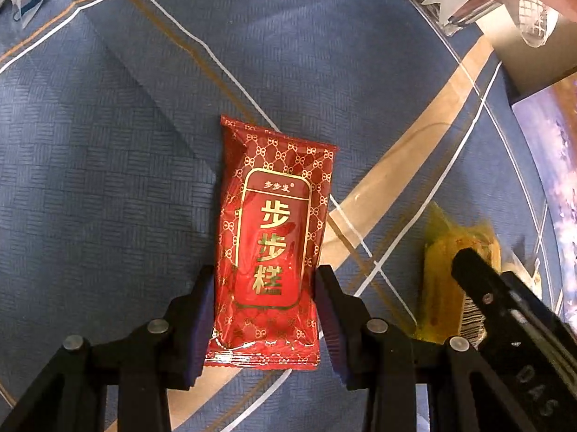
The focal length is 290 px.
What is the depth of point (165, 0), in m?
0.141
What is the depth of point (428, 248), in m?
0.164
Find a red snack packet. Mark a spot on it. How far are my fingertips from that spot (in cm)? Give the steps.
Where the fingertips would meet: at (263, 273), depth ≈ 13.1 cm
Red snack packet: at (276, 177), depth ≈ 12.2 cm
Ahead = object depth - fingertip depth = 12.2 - 13.1 = -0.9 cm
Right of the fingertips ≈ 0.6 cm
Down from the fingertips ≈ -4.4 cm
Total distance = sqrt(ahead^2 + right^2 + down^2) = sqrt((-0.9)^2 + 0.6^2 + (-4.4)^2) = 4.5 cm
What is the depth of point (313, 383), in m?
0.137
